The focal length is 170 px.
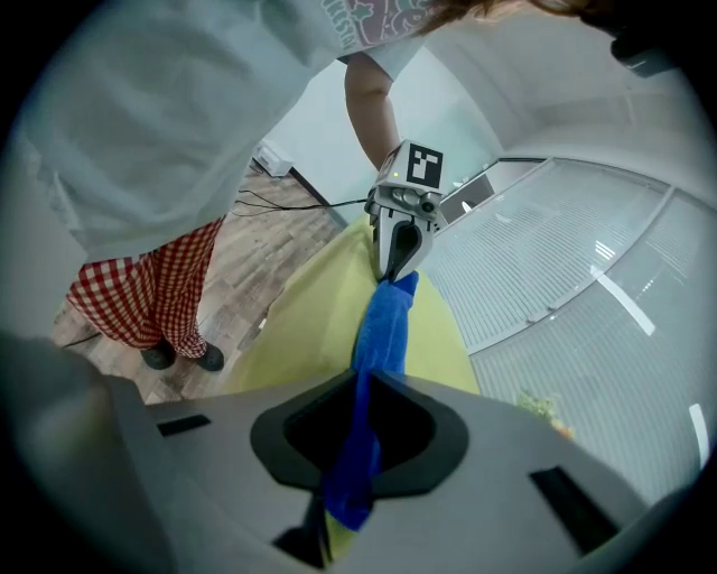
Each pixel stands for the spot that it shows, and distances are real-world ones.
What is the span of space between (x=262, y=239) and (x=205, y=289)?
565 mm

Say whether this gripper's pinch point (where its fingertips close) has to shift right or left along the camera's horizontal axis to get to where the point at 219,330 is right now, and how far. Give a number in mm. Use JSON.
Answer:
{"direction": "left", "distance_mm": 656}

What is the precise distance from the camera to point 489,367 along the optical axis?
0.490 meters

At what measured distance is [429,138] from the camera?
1.480 metres

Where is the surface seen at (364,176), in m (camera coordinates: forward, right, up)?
(1.801, 0.026, 1.323)

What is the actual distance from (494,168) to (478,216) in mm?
1239

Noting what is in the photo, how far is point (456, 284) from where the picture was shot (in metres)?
0.871

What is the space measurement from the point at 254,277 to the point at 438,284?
3.645 ft

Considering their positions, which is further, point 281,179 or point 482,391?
point 281,179

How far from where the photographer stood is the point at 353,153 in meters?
1.655

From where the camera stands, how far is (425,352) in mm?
254

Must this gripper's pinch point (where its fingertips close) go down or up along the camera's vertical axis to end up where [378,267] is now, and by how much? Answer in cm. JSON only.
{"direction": "up", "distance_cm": 8.1}

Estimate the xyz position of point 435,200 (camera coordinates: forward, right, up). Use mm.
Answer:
(202, 98, 118)

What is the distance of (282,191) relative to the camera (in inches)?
61.48

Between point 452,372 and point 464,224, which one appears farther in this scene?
point 464,224

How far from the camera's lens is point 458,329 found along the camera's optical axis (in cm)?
66.4

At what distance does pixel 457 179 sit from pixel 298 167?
6.458 feet

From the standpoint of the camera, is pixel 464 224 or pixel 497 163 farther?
pixel 497 163

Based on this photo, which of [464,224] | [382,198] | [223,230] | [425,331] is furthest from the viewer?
[464,224]

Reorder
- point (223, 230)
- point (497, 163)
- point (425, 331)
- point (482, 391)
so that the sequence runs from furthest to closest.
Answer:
1. point (497, 163)
2. point (223, 230)
3. point (482, 391)
4. point (425, 331)

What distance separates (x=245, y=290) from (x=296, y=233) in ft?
2.494

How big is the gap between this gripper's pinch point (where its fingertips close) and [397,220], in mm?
197

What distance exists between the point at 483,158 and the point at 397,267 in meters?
2.424

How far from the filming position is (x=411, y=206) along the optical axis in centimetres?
21.7

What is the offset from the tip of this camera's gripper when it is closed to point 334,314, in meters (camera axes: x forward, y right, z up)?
(0.043, -0.018, 0.029)

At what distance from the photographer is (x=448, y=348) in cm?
38.4

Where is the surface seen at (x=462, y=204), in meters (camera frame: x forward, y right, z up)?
(1.853, 1.275, 1.064)
